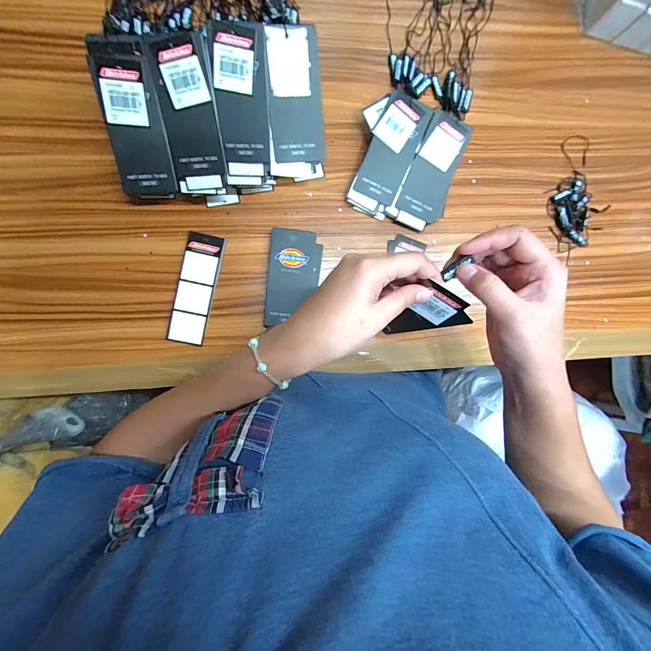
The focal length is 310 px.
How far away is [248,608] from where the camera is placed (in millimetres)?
128

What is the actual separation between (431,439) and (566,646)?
0.10 meters

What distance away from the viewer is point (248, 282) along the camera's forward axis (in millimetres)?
344

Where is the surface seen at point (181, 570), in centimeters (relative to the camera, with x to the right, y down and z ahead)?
(-6.4, 10.9, 13.6)

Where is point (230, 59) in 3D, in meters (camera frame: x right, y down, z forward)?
(-0.085, -0.239, 0.275)

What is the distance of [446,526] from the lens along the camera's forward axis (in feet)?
0.55

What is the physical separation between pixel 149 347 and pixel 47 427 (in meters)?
0.20

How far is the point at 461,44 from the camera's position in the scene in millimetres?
371

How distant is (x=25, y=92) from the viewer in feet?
1.07

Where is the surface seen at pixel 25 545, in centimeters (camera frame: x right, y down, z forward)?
(-17.6, 12.9, 17.9)

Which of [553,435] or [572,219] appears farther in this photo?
[572,219]

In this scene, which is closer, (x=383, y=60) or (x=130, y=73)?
(x=130, y=73)

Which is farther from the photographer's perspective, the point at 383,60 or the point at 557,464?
the point at 383,60

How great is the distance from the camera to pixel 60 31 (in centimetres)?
33.7

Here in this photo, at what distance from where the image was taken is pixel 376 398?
0.26 m

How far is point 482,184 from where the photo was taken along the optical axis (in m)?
0.39

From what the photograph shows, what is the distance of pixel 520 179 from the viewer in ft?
1.28

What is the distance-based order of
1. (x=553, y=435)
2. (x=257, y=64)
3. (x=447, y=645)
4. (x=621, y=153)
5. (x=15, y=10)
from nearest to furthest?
1. (x=447, y=645)
2. (x=553, y=435)
3. (x=257, y=64)
4. (x=15, y=10)
5. (x=621, y=153)

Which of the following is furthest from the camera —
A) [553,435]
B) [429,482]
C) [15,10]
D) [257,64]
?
[15,10]

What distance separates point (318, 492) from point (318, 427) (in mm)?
50

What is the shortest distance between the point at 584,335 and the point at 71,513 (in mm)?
553

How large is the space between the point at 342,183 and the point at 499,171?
8.10 inches

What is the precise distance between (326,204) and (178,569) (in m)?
0.34
